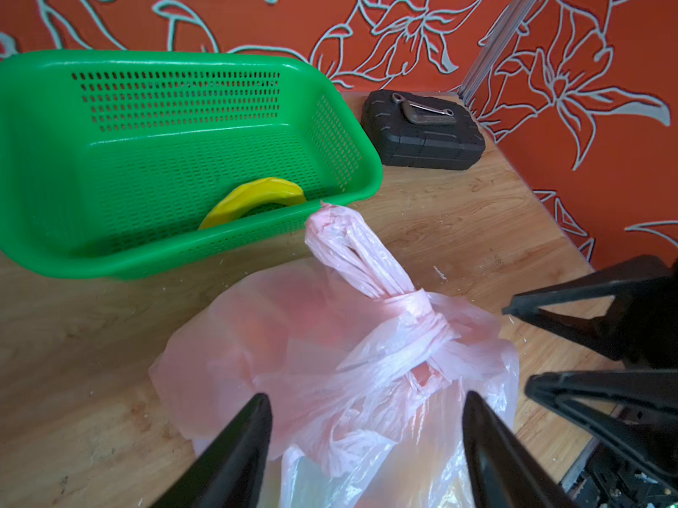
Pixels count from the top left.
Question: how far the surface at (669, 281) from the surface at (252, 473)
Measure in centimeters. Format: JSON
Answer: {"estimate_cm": 21.4}

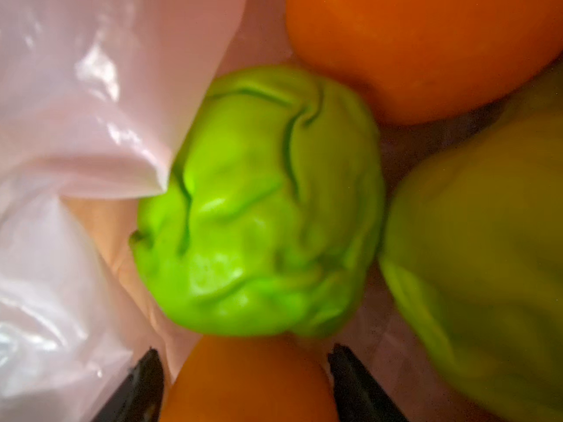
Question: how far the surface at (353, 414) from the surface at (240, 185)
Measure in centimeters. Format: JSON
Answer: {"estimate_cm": 6.3}

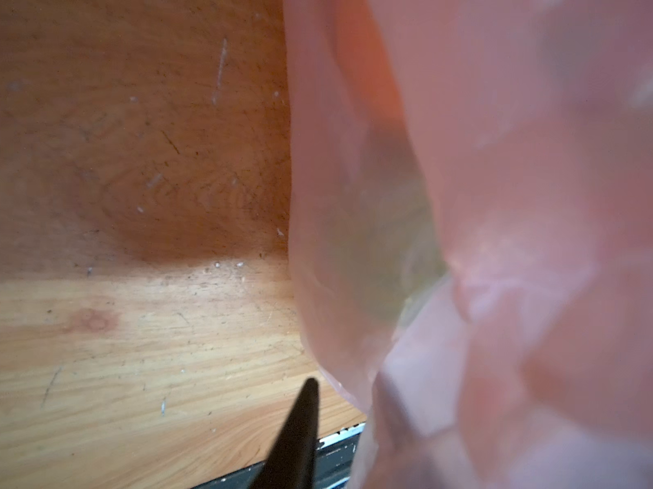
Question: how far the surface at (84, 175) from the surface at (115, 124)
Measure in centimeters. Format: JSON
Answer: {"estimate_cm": 2.0}

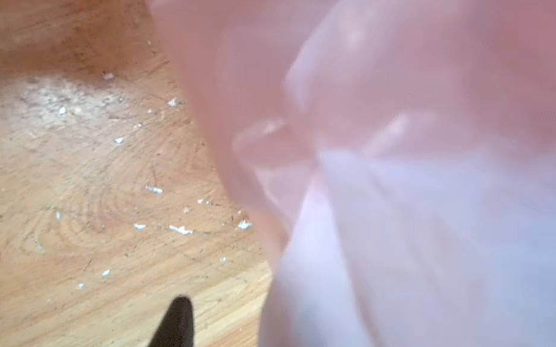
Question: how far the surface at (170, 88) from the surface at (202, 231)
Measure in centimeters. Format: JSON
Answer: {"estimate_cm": 7.1}

